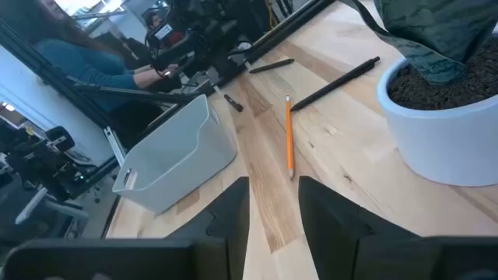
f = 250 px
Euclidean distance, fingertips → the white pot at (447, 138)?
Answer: approx. 13.2 centimetres
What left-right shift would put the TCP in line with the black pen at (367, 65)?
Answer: right: 15.6 centimetres
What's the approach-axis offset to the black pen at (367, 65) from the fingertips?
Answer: approx. 28.2 centimetres
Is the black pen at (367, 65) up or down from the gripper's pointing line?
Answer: up
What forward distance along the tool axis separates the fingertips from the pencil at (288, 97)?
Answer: approx. 34.0 centimetres
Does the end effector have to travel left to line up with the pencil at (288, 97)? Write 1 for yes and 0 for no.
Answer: 0
